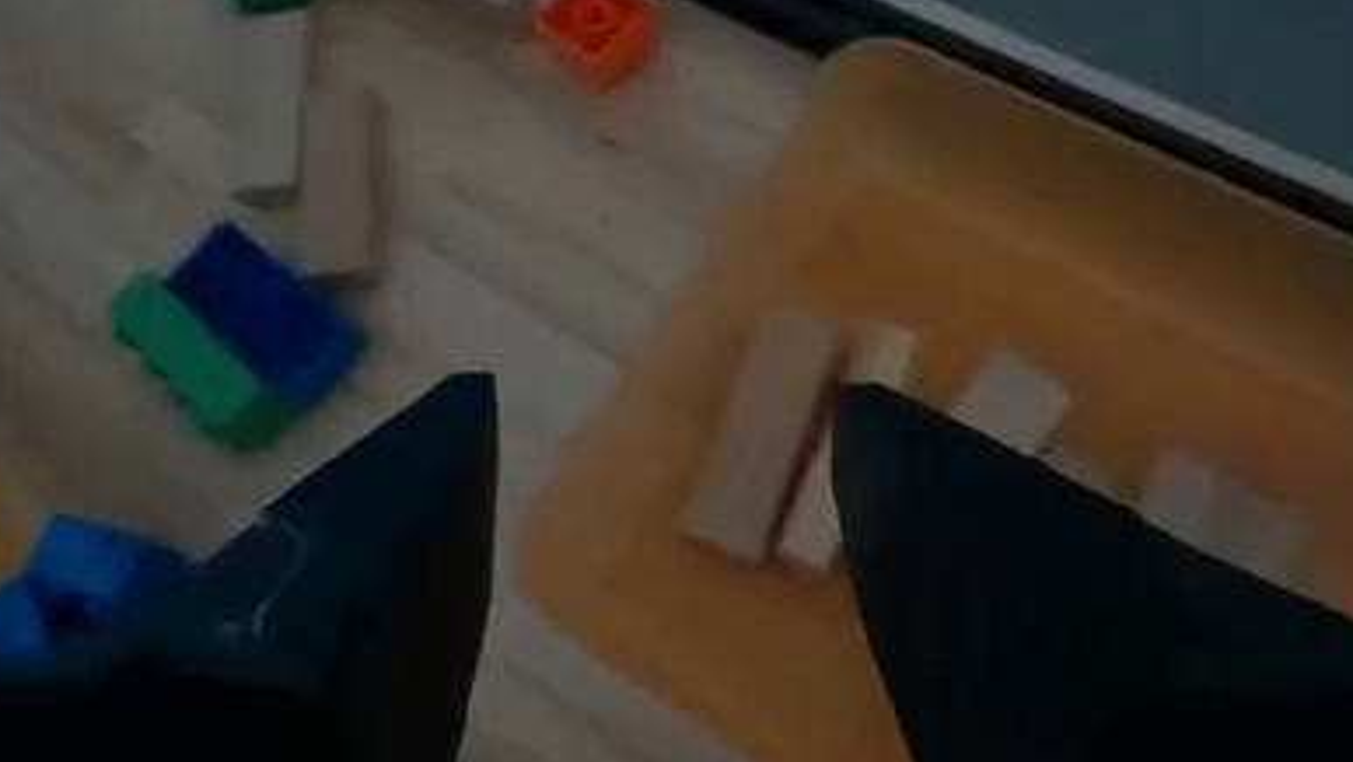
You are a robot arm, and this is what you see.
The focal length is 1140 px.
A ruler laid along the chunky blue plastic brick at (x=291, y=337) would read about 68 millimeters.
The chunky blue plastic brick at (x=291, y=337) has a width of 31 millimeters.
The direct distance between the green brick at (x=190, y=361) and the chunky blue plastic brick at (x=291, y=337) works out to 32 millimeters.
